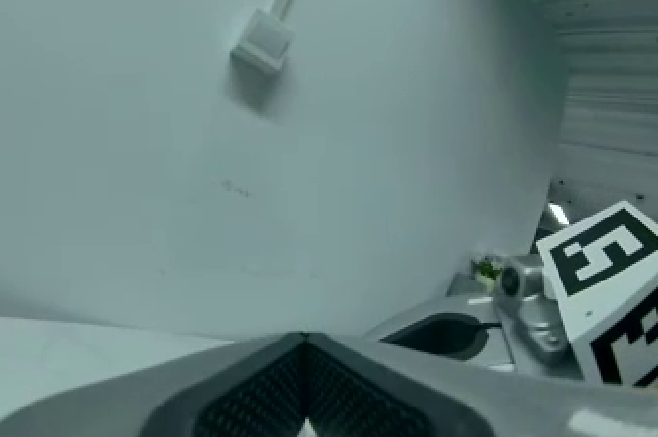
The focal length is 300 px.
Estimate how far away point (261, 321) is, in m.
0.606
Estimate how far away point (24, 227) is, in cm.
35.8
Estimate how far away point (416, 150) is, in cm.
75.8
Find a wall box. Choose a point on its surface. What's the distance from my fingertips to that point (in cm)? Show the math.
Where the fingertips would meet: pixel (320, 319), depth ≈ 11.0 cm
Wall box: pixel (261, 48), depth ≈ 46.1 cm
Forward = object depth - fingertip depth = 46.1 - 11.0 = 35.1 cm
Right of the fingertips ≈ -7.2 cm
Down from the fingertips ≈ -27.5 cm
Distance = √(forward² + right² + down²) = √(35.1² + (-7.2)² + (-27.5)²) = 45.2 cm
